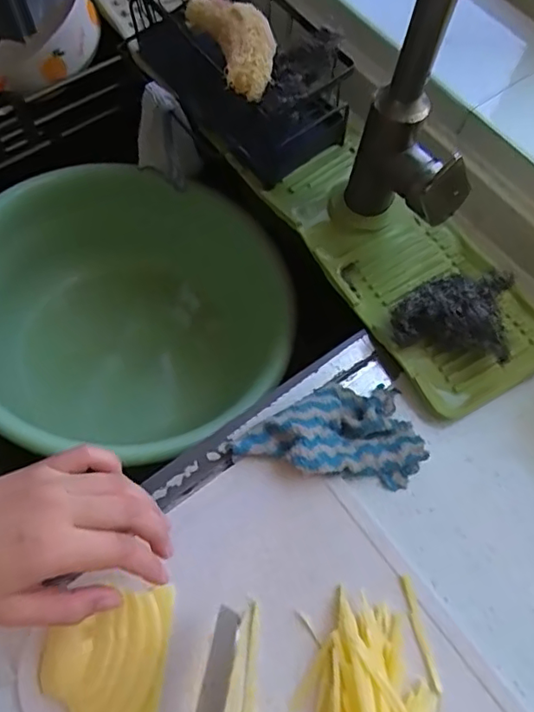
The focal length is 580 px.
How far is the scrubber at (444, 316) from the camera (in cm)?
45.7
